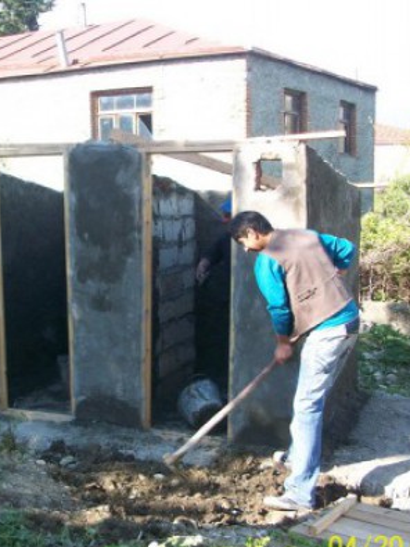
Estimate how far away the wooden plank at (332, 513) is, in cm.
408.6
